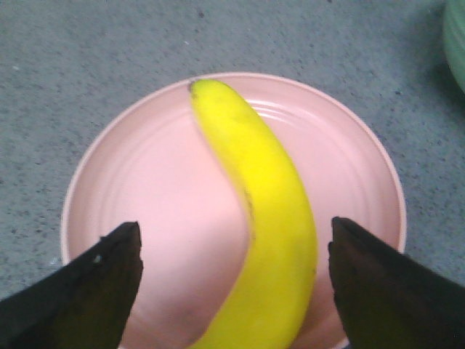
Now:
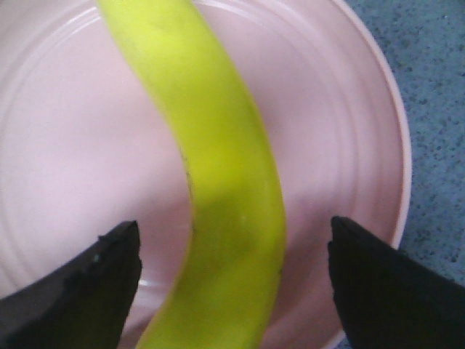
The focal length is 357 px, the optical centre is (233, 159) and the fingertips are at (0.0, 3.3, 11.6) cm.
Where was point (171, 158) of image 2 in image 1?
[232, 207]
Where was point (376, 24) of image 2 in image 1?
[375, 127]
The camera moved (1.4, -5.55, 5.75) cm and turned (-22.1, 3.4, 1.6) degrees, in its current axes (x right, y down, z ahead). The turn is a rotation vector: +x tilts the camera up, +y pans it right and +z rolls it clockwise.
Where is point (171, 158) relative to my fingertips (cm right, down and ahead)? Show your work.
Same point in image 1: (232, 207)
Lens distortion: small
Without the rotation = (232, 207) rotated by (22.1, -3.4, -1.6) degrees = (210, 67)
Shift in y = 67 - 158 = -91 px
Pixels from centre = 67 - 159 = -92 px
Depth = (focal length * move down - pixels from centre * move ahead) / shift = (357 * (-5.55) - (-92) * 5.75) / (-91) = (-1981.35 - (-529)) / (-91) = -1452.35 / (-91) = 16.0 cm
Right of the camera = (x - centre x) * depth / focal length = (171 - 233) * 16.0 / 357 = -2.8 cm
Down from the camera = (y - centre y) * depth / focal length = (158 - 159) * 16.0 / 357 = 0.0 cm
From the fingertips = (right, down, depth) - fingertips = (-2.8, 0.0, 16.0) - (0.0, 3.3, 11.6) = (-2.8, -3.3, 4.4) cm
Would closing now pinch that exact spot? no
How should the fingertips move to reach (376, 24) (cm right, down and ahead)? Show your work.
Same point in image 1: (375, 127)
Lens distortion: small
Without the rotation = (375, 127) rotated by (22.1, -3.4, -1.6) degrees = (363, -26)
Shift in y = -26 - 24 = -50 px
Pixels from centre = -26 - 159 = -185 px
Depth = (focal length * move down - pixels from centre * move ahead) / shift = (357 * (-5.55) - (-185) * 5.75) / (-50) = (-1981.35 - (-1063.75)) / (-50) = -917.6 / (-50) = 18.4 cm
Right of the camera = (x - centre x) * depth / focal length = (376 - 233) * 18.4 / 357 = 7.4 cm
Down from the camera = (y - centre y) * depth / focal length = (24 - 159) * 18.4 / 357 = -7.0 cm
From the fingertips = (right, down, depth) - fingertips = (7.4, -7.0, 18.4) - (0.0, 3.3, 11.6) = (7.4, -10.3, 6.8) cm
Would closing now pinch that exact spot? no
